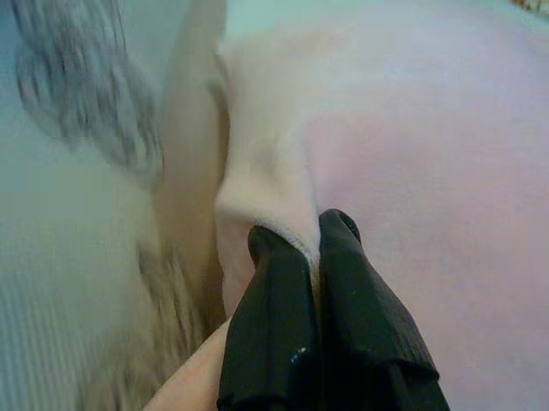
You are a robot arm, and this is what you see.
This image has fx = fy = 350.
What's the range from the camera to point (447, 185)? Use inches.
5
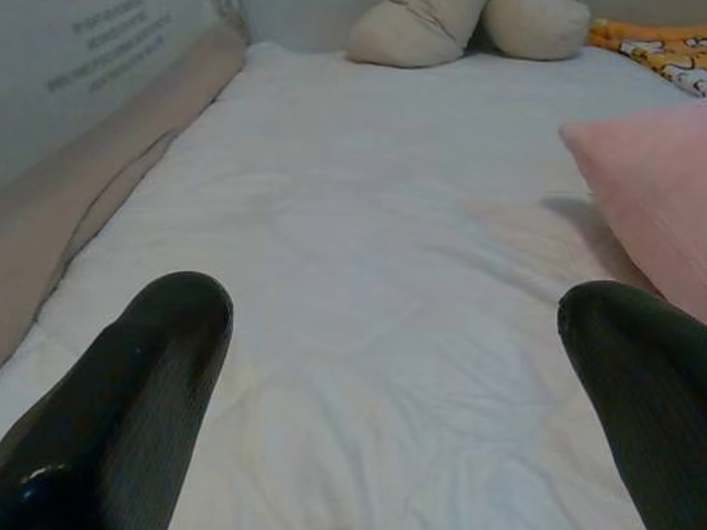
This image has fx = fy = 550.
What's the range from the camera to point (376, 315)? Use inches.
17
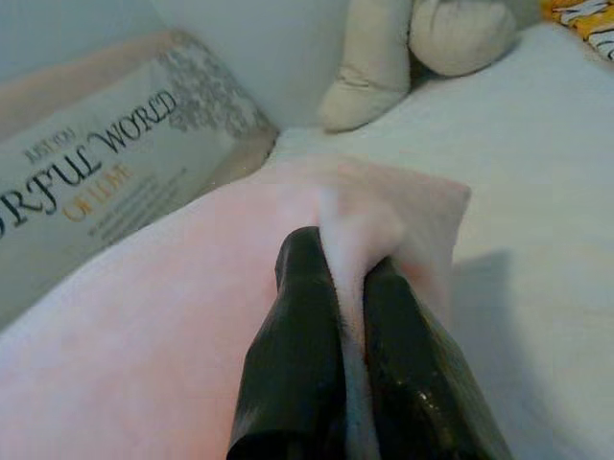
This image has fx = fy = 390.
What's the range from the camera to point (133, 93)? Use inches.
39
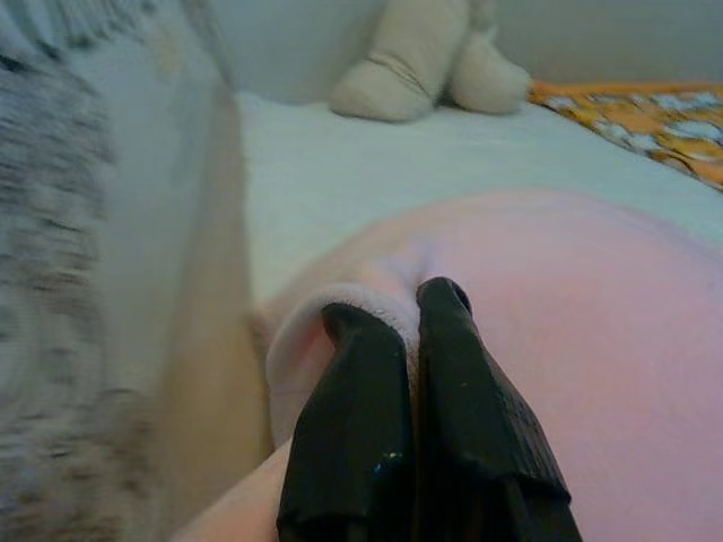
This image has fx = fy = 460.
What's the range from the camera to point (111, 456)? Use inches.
8
